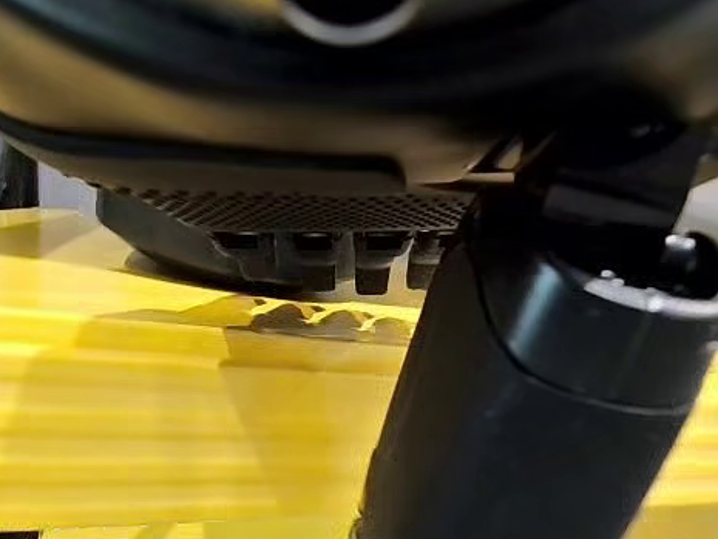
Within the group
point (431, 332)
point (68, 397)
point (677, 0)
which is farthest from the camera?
point (68, 397)

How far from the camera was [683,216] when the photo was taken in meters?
0.064

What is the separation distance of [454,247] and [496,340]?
0.66 inches

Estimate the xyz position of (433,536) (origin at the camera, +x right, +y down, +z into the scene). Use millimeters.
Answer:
(11, 41, 69)

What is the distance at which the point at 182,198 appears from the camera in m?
0.077

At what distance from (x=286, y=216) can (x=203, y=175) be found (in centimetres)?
2.2

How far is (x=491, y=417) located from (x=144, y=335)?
0.079 m

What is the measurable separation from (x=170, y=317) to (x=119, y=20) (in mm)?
76

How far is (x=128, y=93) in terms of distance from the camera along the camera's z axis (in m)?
0.052

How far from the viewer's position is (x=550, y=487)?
2.43 inches

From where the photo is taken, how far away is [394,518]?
7.4cm

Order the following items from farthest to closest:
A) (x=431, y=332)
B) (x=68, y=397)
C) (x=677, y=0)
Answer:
(x=68, y=397), (x=431, y=332), (x=677, y=0)

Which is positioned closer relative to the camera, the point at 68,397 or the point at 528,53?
the point at 528,53

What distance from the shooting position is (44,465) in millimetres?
100

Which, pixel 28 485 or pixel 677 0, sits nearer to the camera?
pixel 677 0

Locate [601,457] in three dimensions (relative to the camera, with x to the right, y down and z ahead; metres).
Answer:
(0.031, 0.024, 0.059)

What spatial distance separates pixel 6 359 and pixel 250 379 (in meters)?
0.051

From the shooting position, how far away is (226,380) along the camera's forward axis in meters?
0.107

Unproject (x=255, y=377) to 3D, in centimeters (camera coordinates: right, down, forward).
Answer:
(-2.5, 2.6, 10.8)

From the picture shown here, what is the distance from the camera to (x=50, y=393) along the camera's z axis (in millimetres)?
99

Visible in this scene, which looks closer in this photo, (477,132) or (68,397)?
(477,132)

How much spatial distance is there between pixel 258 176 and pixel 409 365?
3.7 cm

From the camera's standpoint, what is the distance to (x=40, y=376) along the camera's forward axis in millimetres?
98
